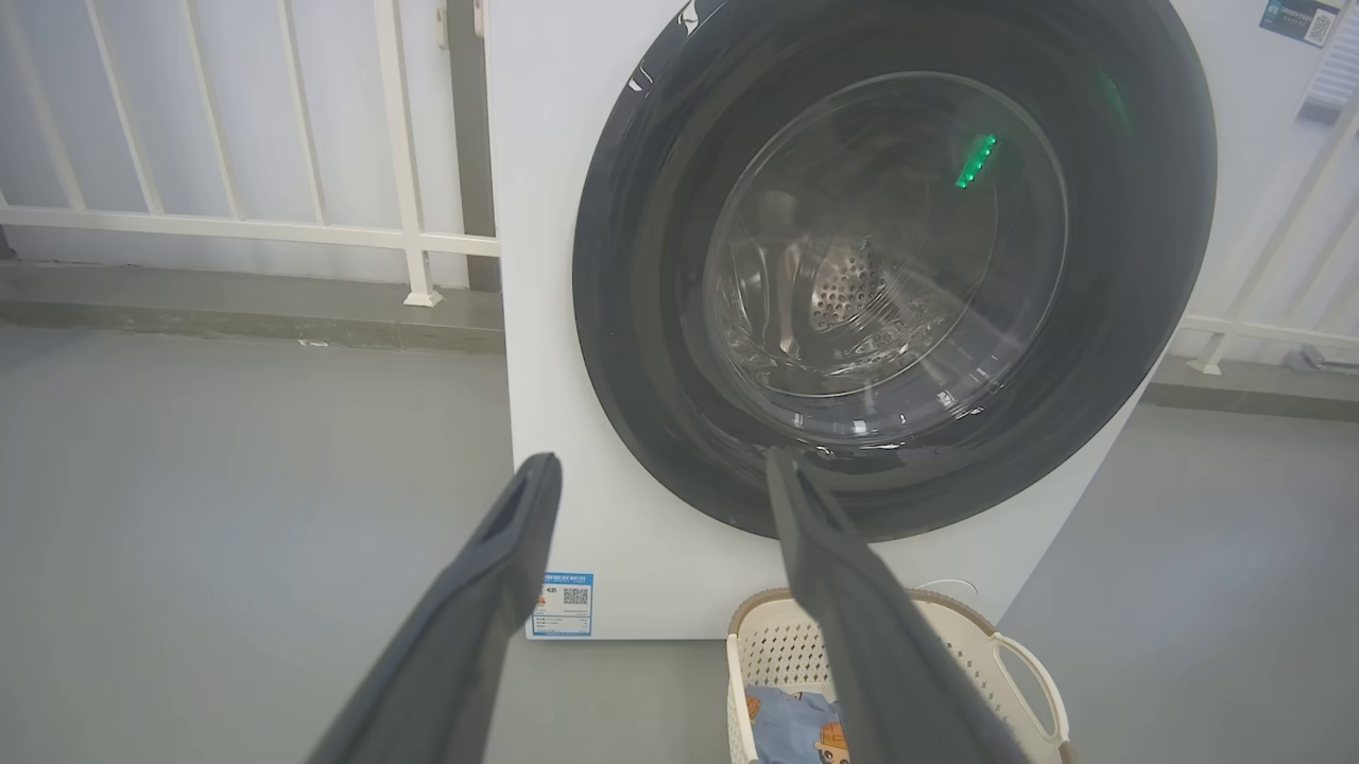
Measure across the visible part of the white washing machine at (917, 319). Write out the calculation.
Real span ≈ 50.6 cm
Opposite edges: (505, 319), (1177, 319)
Span in the image = 1177 − 505 = 672 px
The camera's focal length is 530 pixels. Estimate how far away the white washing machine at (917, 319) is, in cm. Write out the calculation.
Distance from the camera = focal length × real span ÷ span in the image = 530 × 50.6 ÷ 672 = 39.9 cm
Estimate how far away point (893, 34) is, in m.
0.31
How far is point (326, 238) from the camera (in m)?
1.06
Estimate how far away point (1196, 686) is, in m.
0.60
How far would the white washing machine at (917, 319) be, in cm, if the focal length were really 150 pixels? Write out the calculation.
Distance from the camera = focal length × real span ÷ span in the image = 150 × 50.6 ÷ 672 = 11.3 cm
